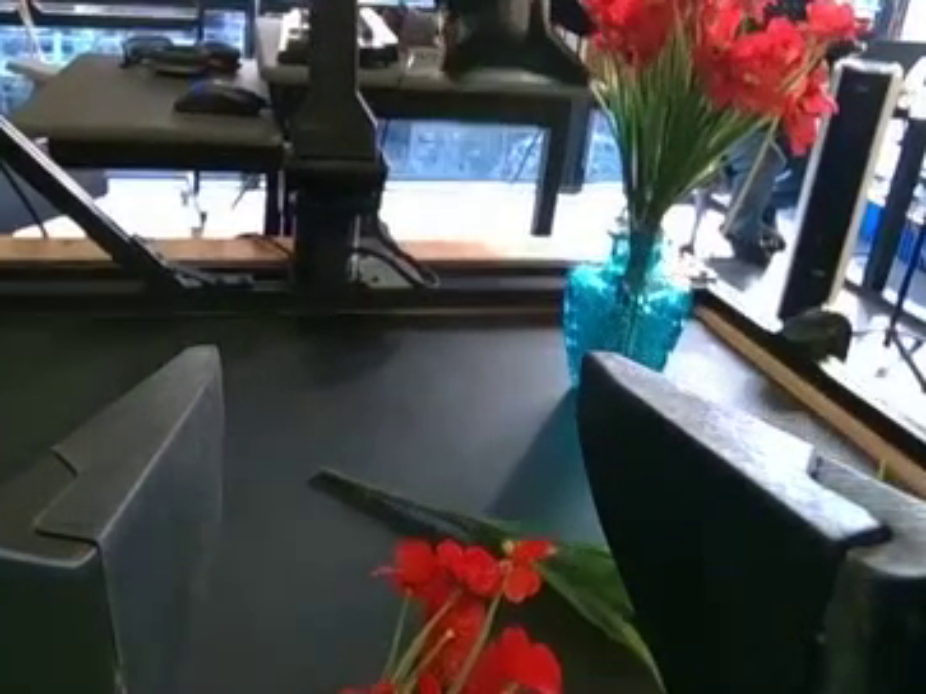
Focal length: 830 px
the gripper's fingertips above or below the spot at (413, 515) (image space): above
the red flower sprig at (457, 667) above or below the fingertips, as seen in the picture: below
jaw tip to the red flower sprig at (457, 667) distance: 30.0 cm
